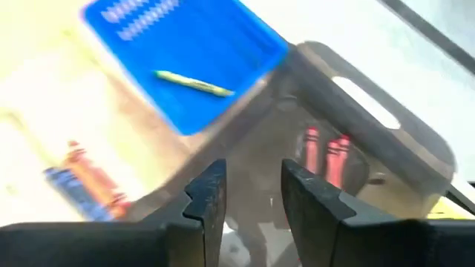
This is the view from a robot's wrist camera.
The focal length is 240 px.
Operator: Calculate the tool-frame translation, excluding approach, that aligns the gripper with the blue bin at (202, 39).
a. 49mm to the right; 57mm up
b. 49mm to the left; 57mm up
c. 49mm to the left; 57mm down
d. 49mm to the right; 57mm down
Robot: b. 49mm to the left; 57mm up
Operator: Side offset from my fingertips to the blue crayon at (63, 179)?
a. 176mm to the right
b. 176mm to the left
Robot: b. 176mm to the left
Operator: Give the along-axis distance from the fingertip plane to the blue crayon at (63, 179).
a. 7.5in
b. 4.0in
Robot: b. 4.0in
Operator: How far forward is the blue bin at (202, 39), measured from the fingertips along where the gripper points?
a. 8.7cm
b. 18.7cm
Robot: b. 18.7cm
